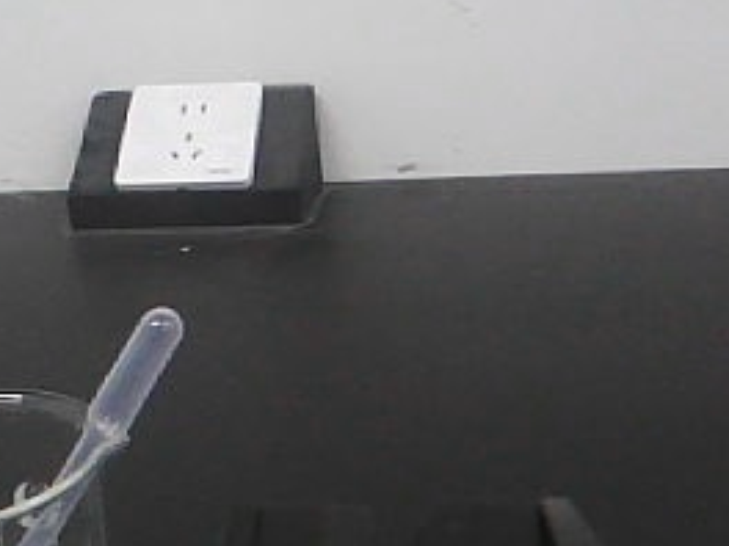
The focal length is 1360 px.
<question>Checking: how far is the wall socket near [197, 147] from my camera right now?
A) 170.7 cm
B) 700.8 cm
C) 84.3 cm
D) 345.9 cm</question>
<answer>C</answer>
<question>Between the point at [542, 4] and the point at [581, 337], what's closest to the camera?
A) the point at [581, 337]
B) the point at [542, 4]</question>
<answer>A</answer>
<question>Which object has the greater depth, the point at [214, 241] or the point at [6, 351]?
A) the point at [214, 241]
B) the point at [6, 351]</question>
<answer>A</answer>
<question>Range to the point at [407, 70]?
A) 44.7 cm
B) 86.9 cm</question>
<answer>B</answer>
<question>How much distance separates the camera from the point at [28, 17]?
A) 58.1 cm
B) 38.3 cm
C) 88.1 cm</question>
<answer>C</answer>
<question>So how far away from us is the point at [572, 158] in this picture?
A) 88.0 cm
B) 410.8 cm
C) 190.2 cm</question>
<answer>A</answer>
